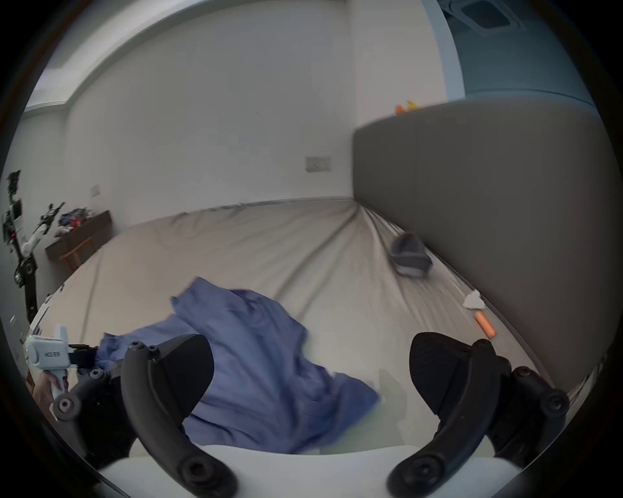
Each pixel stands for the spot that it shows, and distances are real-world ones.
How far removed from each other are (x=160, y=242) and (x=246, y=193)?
0.662m

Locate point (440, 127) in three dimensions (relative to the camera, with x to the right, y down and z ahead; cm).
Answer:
(35.5, -33.6, 34.9)

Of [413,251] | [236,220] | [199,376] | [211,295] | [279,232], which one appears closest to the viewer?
[199,376]

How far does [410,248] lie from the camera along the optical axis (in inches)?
20.23

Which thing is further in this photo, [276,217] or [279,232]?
[276,217]

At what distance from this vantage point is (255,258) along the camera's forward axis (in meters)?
0.583

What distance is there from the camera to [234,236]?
76.0cm

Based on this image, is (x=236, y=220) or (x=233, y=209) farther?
(x=233, y=209)

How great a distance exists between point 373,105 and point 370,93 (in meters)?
0.090

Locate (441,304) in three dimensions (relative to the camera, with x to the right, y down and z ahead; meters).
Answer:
(0.309, 0.132, 0.354)

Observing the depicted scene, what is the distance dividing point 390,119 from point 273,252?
695 millimetres

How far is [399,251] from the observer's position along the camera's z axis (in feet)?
1.719

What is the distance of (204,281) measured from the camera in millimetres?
443

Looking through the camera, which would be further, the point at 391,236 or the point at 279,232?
the point at 279,232

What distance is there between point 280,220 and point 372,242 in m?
0.477

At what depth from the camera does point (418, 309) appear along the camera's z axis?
1.163ft

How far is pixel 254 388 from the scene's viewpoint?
0.212 metres

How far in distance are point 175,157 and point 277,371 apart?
1.457 meters

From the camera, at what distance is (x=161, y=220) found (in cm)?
108.4

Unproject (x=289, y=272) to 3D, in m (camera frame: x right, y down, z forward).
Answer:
(-0.061, 0.064, 0.509)

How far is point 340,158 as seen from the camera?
1.168 meters

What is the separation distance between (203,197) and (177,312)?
1.079 meters

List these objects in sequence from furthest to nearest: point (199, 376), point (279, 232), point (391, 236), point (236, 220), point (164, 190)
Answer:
point (164, 190)
point (236, 220)
point (279, 232)
point (391, 236)
point (199, 376)
